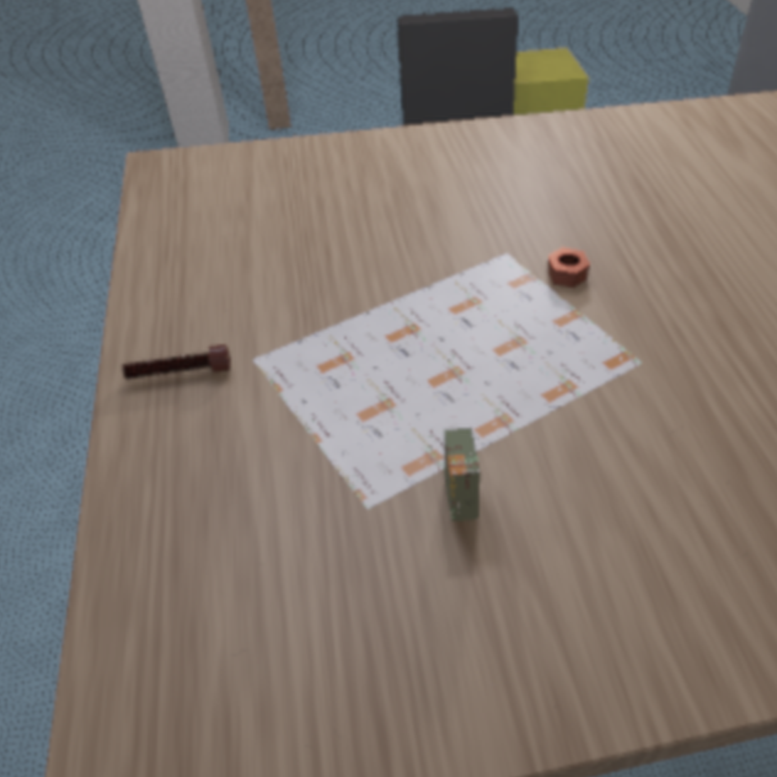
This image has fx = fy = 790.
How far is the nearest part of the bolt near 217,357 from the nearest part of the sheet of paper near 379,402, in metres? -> 0.020
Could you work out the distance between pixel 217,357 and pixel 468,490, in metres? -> 0.277
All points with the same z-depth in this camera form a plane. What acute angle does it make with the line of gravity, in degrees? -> 44
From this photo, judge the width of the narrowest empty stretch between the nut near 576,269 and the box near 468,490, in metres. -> 0.269
